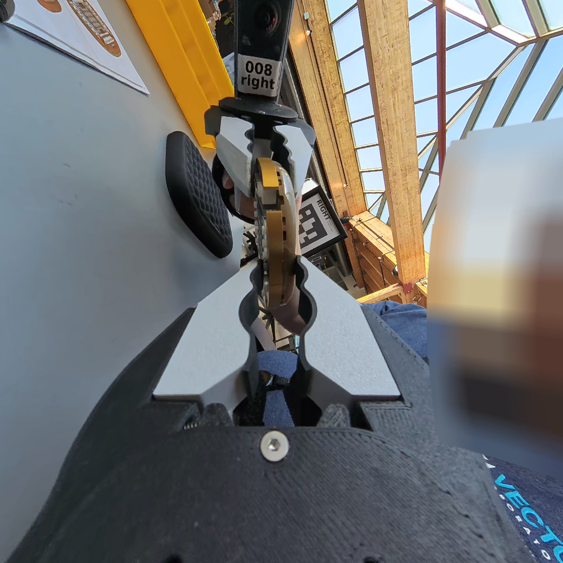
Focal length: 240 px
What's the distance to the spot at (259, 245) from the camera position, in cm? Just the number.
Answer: 15.4
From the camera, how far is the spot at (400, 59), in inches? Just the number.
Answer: 139.6
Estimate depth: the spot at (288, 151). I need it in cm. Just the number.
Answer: 17.1
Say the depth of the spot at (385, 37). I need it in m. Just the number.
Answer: 3.390
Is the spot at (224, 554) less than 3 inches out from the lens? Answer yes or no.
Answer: yes
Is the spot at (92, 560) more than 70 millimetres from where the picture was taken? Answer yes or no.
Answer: no
